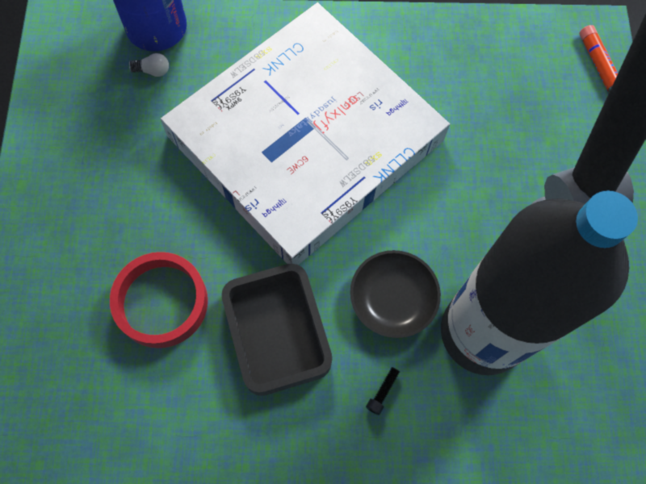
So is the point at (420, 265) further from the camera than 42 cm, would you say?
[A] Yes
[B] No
A
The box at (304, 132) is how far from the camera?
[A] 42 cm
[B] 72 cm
B
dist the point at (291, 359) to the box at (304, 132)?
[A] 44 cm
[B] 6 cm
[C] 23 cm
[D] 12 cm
C
